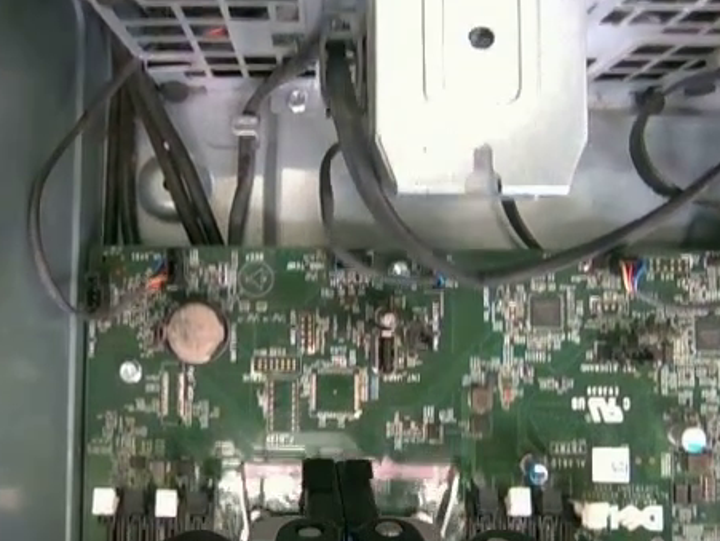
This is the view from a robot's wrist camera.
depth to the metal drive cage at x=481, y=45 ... 14.6 centimetres
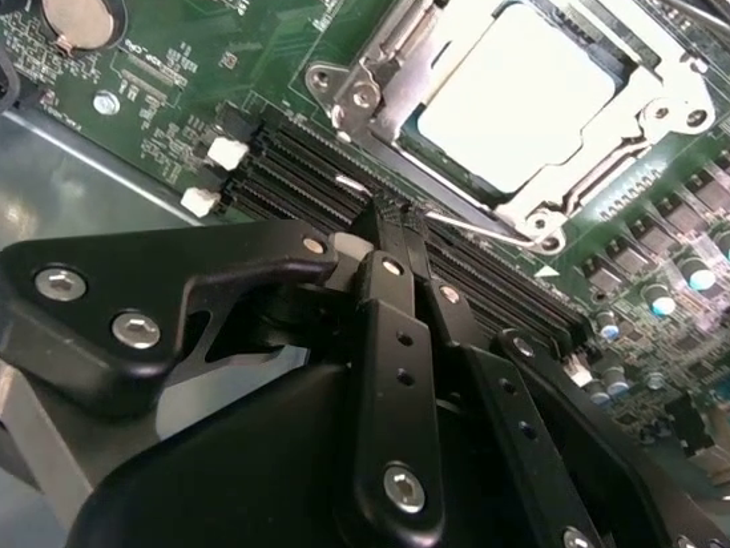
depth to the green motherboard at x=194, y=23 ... 14.6 centimetres
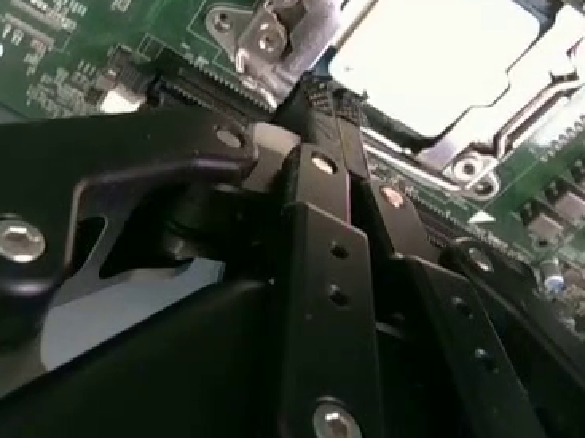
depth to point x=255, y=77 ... 17.2 centimetres
